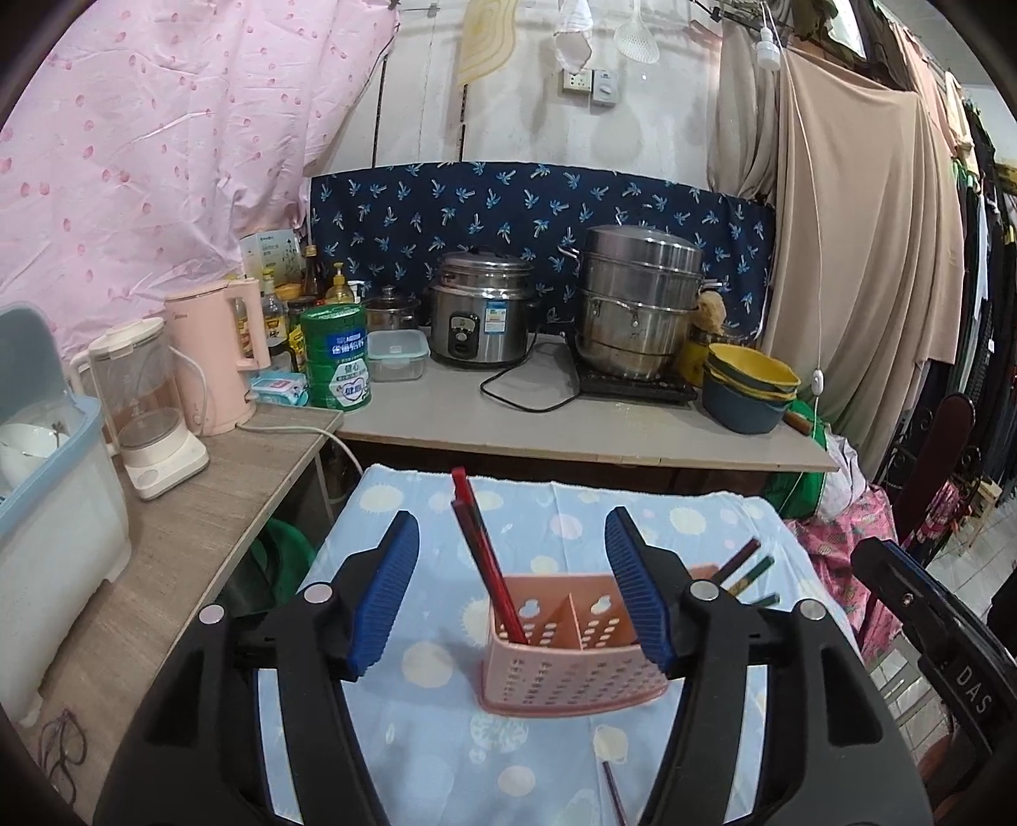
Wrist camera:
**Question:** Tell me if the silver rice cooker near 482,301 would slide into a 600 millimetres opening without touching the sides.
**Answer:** Yes.

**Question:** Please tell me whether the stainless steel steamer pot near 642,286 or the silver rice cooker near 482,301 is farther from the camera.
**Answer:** Probably the silver rice cooker.

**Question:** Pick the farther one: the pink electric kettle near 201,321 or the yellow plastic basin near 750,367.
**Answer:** The yellow plastic basin is further.

